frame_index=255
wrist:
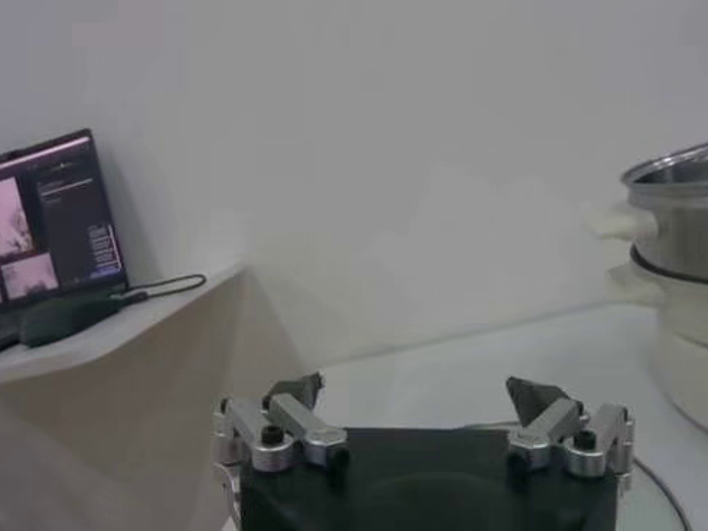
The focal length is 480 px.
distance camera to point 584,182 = 64.5 centimeters.
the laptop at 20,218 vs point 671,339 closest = Point 671,339.
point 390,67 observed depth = 66.7 centimeters.
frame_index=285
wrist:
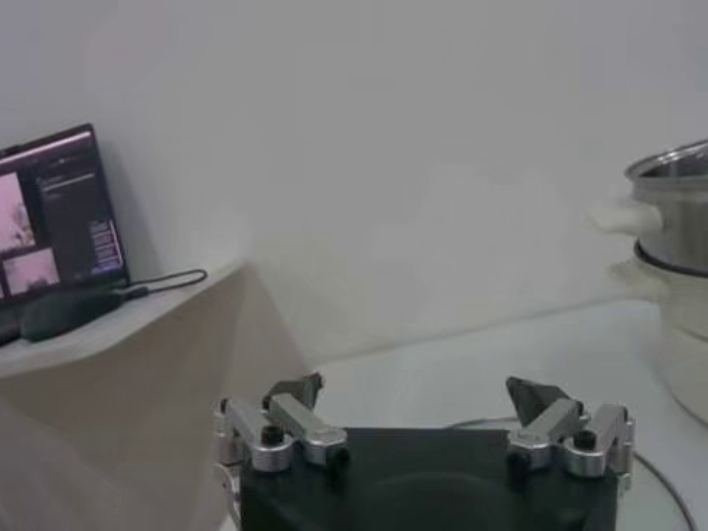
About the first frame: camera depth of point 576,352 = 57.0 centimeters.
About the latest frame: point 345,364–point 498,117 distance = 43.3 centimeters.
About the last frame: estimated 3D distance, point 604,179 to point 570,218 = 7.0 centimeters.
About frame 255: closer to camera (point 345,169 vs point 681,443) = Point 681,443.
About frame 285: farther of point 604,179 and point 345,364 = Point 345,364.
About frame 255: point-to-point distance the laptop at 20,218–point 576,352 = 87.0 centimeters.
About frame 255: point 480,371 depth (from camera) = 60.2 centimeters.
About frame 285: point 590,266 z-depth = 66.5 centimeters.
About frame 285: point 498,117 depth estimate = 64.9 centimeters.
